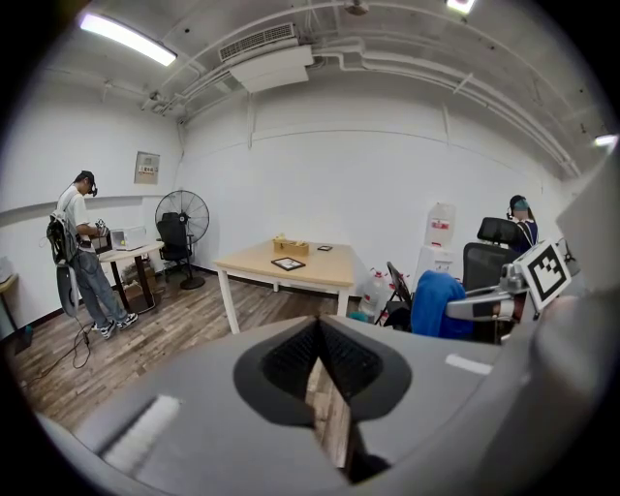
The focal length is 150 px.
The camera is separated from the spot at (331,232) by 1.70 meters.
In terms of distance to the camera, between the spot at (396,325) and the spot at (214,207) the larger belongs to the spot at (214,207).
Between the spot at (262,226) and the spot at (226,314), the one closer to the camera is the spot at (226,314).
